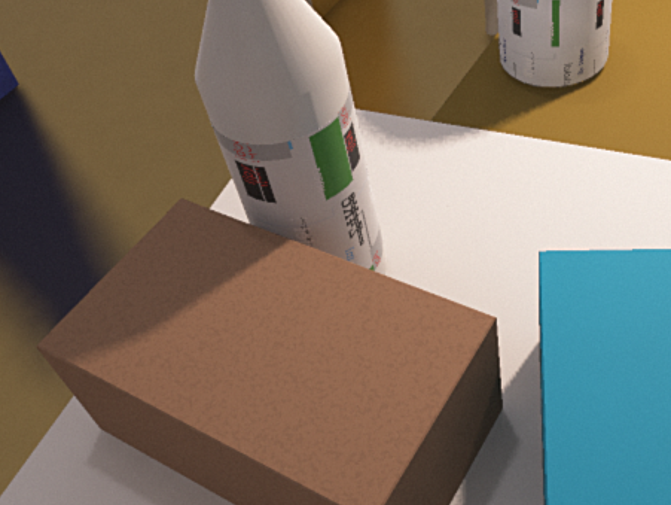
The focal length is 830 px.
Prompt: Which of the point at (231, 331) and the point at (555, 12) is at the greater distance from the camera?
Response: The point at (555, 12)

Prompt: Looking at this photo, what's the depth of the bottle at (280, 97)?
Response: 35.4 cm

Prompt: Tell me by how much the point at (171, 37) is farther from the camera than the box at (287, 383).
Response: 160.9 cm

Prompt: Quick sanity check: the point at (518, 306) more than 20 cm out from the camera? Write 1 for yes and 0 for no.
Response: 1

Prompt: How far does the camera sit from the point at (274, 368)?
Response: 35.4 cm

